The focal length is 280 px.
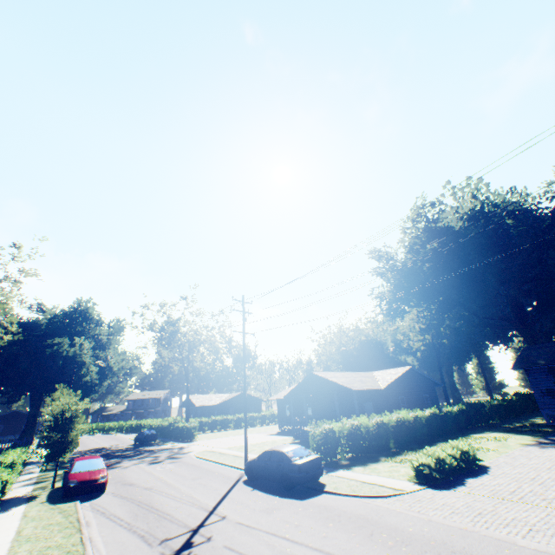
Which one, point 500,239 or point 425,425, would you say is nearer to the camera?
point 425,425

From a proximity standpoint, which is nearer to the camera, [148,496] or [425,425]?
[148,496]

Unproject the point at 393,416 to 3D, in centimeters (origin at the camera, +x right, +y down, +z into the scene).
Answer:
(942, 1132, 2258)

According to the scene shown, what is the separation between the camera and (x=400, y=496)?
36.6ft

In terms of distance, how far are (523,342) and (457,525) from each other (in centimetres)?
5964

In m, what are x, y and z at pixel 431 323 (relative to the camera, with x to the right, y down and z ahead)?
(35.26, 10.63, 63.56)

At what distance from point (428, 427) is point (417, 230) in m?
32.3

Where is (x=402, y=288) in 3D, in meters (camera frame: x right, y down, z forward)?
(23.06, 1.99, 51.06)

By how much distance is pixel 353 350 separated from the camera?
209 ft

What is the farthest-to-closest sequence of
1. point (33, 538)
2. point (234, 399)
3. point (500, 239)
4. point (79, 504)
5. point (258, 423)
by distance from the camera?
point (234, 399) > point (258, 423) > point (500, 239) > point (79, 504) > point (33, 538)

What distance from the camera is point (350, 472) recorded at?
15133 mm

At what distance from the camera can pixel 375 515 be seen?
9594 mm

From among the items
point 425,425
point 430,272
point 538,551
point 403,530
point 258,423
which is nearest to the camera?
point 538,551

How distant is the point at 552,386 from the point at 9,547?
1366 inches

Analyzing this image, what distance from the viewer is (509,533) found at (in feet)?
25.3

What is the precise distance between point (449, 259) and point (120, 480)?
4223 centimetres

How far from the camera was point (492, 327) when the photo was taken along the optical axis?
47500mm

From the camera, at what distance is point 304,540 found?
8.22 metres

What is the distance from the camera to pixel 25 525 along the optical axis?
1079 centimetres

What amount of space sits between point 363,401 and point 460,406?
976 centimetres

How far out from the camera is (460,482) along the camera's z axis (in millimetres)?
12430

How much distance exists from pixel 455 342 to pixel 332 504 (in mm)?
72969

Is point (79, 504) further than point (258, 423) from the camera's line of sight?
No
